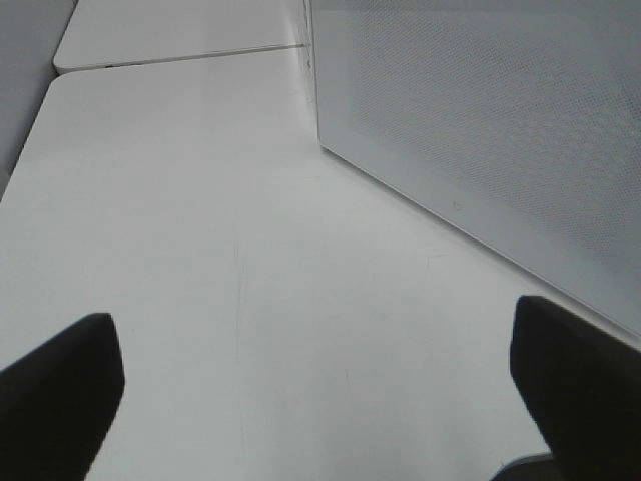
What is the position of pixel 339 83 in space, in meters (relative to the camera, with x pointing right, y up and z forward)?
(0.019, 0.124, 0.454)

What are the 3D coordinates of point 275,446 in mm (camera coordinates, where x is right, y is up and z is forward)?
(-29, -156, 341)

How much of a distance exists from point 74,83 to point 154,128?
17.0 centimetres

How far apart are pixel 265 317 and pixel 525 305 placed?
0.313m

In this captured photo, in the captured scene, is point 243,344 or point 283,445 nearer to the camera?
point 283,445

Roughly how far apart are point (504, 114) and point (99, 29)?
65.9cm

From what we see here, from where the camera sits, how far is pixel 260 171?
0.523m

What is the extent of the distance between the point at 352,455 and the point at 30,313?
0.973ft

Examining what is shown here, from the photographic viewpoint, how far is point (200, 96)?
0.621 meters

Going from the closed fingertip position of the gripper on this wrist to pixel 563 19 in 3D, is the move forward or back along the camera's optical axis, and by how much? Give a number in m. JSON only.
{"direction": "forward", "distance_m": 0.151}

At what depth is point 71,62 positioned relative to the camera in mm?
700

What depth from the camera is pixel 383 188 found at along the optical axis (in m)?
0.493

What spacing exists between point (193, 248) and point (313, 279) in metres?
0.120

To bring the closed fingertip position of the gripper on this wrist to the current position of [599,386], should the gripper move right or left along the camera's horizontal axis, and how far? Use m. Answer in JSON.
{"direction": "right", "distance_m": 0.050}

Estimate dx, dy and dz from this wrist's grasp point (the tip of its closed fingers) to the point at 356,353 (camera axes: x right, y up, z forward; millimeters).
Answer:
(29, -72, 260)

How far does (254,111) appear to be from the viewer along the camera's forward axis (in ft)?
1.943

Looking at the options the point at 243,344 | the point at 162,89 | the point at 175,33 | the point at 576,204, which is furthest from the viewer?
the point at 175,33

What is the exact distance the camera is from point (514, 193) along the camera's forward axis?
0.372 meters

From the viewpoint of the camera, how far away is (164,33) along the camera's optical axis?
2.410ft

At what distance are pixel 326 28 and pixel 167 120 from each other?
0.257 meters

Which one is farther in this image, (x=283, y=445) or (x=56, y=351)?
(x=283, y=445)

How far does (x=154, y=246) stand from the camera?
468mm

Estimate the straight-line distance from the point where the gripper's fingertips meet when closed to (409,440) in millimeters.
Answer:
253

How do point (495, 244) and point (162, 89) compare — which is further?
point (162, 89)

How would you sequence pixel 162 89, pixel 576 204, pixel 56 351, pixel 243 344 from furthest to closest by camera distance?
pixel 162 89 > pixel 243 344 > pixel 576 204 > pixel 56 351

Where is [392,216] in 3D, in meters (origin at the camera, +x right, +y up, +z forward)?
(0.069, 0.002, 0.467)

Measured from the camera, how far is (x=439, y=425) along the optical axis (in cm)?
34.1
